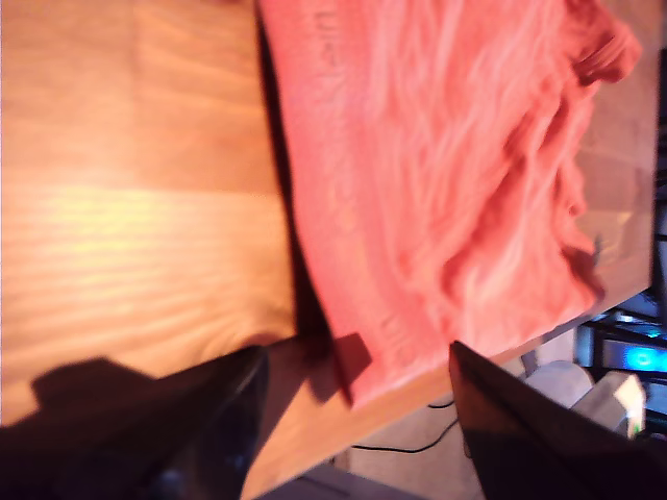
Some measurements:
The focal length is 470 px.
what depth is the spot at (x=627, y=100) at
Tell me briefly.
45.4 centimeters from the camera.

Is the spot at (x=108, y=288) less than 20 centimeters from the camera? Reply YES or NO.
YES.

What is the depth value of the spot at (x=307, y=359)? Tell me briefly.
Approximately 15.2 centimeters.

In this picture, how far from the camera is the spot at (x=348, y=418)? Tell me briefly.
Estimated at 16.9 centimeters.

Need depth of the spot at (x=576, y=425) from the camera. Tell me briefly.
Depth: 8.6 centimeters.

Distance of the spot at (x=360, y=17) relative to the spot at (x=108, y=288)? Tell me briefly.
Approximately 11.4 centimeters.

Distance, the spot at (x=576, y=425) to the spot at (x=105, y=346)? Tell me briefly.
About 9.8 centimeters apart.

